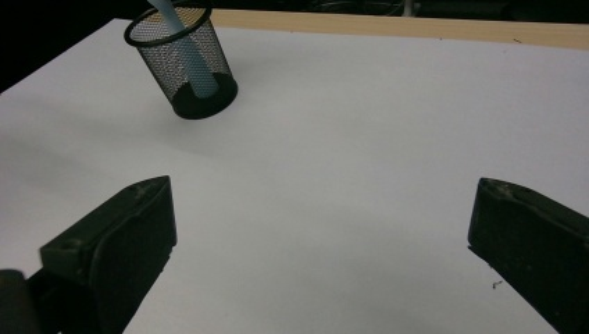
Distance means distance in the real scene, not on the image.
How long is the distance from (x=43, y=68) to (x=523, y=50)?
691 mm

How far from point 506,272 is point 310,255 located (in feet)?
0.52

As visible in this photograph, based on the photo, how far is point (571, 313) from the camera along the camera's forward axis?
6.3cm

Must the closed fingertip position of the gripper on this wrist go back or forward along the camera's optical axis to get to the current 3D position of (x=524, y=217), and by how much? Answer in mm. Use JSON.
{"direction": "back", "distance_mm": 44}

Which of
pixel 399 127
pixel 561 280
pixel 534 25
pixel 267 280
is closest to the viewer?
pixel 561 280

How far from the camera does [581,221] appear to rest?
6.2 cm

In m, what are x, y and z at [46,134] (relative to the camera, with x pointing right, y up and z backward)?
(-0.317, 0.041, -0.384)

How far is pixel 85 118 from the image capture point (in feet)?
1.28

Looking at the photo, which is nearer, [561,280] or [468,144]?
[561,280]

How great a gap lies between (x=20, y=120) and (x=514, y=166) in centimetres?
58.5

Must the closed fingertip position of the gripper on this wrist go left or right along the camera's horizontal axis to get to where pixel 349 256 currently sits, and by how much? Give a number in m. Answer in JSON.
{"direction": "right", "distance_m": 0.031}

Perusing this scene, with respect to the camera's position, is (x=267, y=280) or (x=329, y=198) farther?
(x=329, y=198)

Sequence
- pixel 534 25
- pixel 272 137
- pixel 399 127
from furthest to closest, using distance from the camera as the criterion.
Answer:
1. pixel 534 25
2. pixel 272 137
3. pixel 399 127

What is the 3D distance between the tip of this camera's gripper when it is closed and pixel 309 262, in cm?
12.5

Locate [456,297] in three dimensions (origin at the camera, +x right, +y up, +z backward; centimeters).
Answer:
(10.2, -8.2, -18.9)

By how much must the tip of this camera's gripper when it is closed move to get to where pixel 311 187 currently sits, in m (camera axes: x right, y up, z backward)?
(0.007, -0.011, -0.148)

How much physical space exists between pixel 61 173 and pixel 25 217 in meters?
0.06

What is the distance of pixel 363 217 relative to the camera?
0.768 feet

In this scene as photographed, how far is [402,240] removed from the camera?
218 mm

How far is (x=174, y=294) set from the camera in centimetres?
22.3

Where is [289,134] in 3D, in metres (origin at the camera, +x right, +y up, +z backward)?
(-0.004, 0.032, -0.306)

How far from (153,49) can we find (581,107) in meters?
0.38

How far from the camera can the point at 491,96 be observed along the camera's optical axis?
28.7 centimetres

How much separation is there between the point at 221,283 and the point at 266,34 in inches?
14.09

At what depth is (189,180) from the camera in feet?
0.95

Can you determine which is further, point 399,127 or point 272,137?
point 272,137

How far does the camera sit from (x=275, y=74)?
1.228 feet
